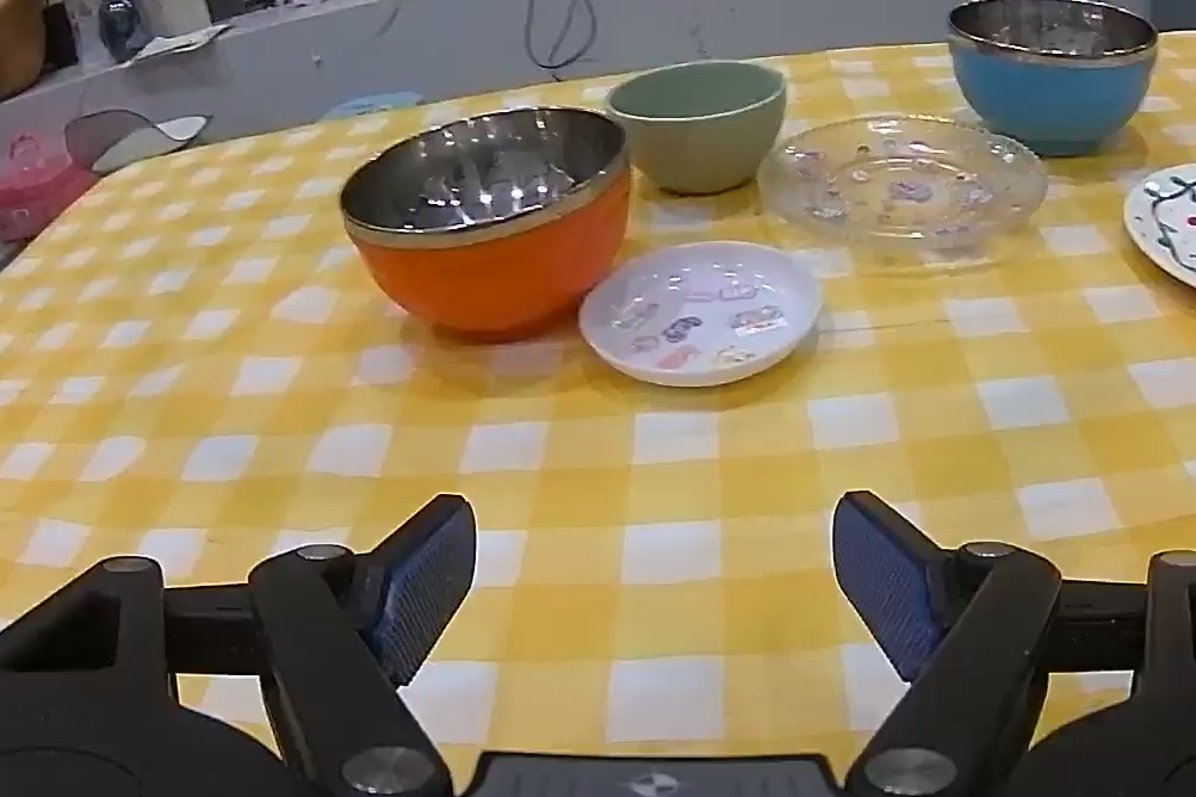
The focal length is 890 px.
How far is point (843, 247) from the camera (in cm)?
40.7
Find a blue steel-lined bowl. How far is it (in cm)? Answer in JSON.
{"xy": [1054, 74], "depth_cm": 41.3}
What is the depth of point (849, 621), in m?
0.232
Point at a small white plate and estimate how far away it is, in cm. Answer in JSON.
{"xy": [701, 311], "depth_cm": 37.2}
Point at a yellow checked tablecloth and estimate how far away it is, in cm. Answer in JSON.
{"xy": [648, 457], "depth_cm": 30.4}
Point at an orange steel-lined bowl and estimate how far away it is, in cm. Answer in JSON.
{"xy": [488, 238], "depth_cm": 32.1}
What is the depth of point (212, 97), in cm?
182.6
